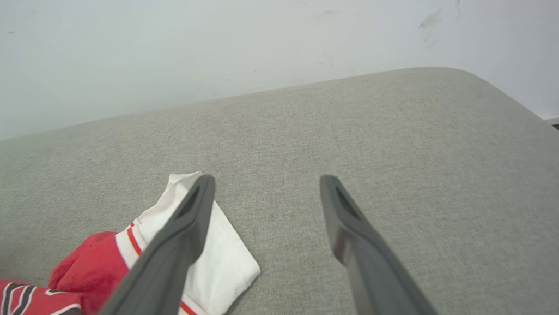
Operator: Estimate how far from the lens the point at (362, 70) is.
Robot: 61.0 centimeters
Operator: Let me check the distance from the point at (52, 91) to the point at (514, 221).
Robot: 83.8 centimeters
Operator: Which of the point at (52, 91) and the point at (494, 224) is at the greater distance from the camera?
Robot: the point at (52, 91)
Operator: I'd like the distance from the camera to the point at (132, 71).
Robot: 57.5 centimeters
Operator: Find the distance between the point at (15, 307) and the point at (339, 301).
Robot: 21.1 centimeters
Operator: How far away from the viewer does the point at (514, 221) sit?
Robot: 21.6 centimeters
